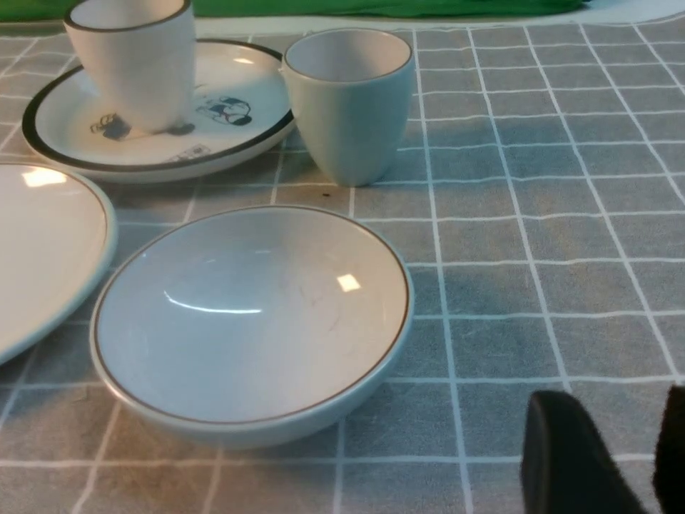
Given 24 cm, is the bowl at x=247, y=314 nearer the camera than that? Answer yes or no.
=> no
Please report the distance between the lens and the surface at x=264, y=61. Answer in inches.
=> ~19.5 in
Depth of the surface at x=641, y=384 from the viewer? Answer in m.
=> ~0.266 m
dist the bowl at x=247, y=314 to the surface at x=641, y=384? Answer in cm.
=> ~17.8 cm
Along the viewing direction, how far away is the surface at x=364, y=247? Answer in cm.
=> ~29.6 cm
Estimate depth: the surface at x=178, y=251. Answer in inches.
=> ~12.1 in
